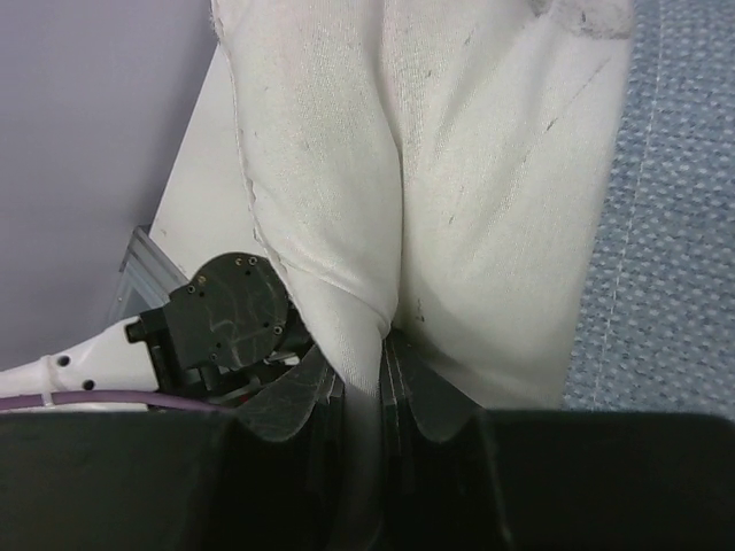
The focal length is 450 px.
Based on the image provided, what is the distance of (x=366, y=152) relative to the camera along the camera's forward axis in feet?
0.43

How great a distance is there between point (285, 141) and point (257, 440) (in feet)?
0.34

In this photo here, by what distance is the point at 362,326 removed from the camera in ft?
0.38

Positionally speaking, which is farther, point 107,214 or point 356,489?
point 107,214

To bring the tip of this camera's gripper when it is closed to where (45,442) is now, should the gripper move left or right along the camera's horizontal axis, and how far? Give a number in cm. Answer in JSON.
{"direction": "left", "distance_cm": 1.9}

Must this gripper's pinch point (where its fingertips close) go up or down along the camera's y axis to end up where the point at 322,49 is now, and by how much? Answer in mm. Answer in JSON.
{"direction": "up", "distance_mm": 83}

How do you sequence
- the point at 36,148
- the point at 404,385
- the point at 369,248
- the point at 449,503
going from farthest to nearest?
the point at 36,148, the point at 369,248, the point at 404,385, the point at 449,503

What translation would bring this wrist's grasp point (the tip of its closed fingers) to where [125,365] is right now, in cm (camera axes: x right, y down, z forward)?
(-13.0, 3.2, 10.5)

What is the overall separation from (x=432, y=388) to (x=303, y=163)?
74 mm

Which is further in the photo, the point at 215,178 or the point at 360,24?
the point at 215,178

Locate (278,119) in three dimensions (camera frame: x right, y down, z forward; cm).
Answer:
(-2.4, -4.5, 13.1)

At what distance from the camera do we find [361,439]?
100 millimetres

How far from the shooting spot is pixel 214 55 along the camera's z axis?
64.1 centimetres

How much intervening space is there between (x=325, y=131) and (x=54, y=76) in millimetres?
579

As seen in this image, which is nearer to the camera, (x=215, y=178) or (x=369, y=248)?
(x=369, y=248)

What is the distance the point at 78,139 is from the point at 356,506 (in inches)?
26.68

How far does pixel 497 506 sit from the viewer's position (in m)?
0.03

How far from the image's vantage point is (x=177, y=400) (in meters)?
0.24

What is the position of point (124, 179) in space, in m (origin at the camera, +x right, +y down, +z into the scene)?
(-0.367, -0.148, 0.697)

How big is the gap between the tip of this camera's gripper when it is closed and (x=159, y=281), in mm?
629

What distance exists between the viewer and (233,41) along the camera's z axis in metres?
0.13

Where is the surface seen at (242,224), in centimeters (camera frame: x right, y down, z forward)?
(-15.3, -6.5, 58.1)

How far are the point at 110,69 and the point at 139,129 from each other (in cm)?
9.6

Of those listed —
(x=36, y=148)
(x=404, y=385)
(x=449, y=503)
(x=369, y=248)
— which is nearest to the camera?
(x=449, y=503)

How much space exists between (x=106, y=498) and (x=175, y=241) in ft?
2.31

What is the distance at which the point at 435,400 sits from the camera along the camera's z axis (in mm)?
84

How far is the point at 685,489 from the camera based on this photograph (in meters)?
0.03
